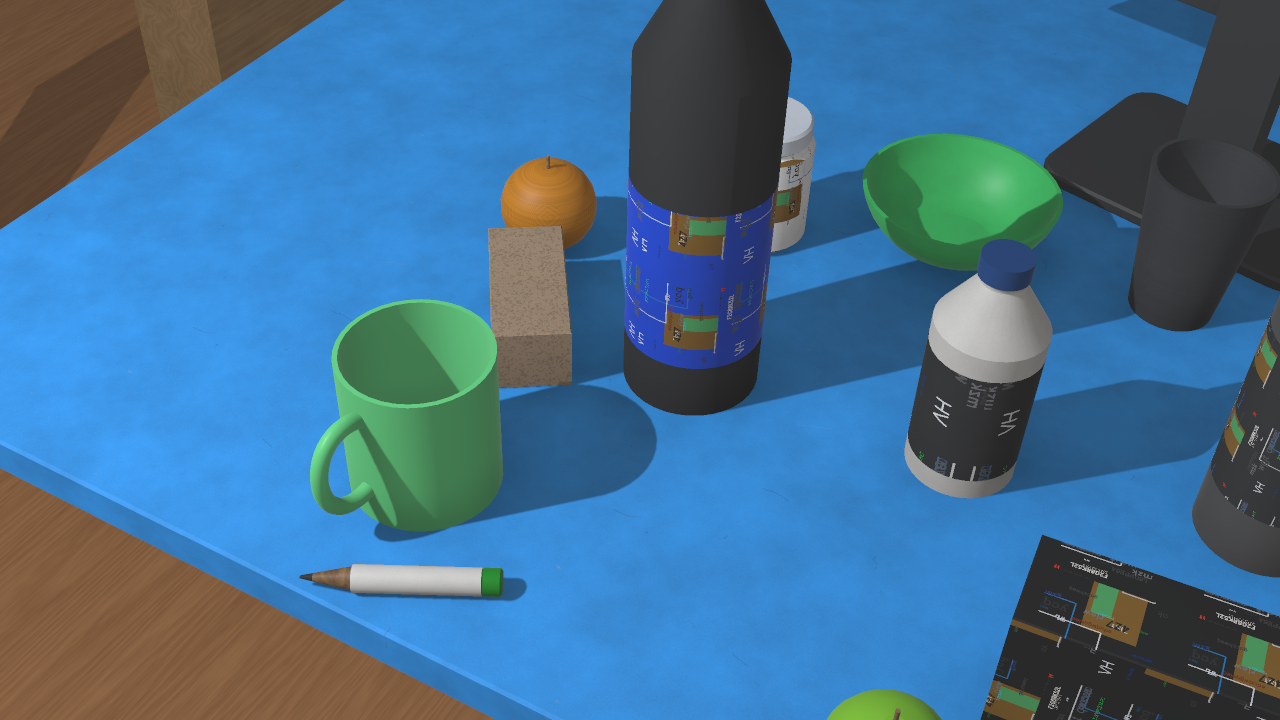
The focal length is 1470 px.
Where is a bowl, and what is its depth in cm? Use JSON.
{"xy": [958, 197], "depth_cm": 109.7}
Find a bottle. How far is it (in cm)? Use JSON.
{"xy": [979, 376], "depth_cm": 81.6}
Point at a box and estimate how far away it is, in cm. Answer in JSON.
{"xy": [530, 306], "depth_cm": 93.2}
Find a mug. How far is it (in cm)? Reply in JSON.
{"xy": [414, 443], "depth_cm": 80.0}
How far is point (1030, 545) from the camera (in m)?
0.85
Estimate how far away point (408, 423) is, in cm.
79.0
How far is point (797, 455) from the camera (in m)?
0.90
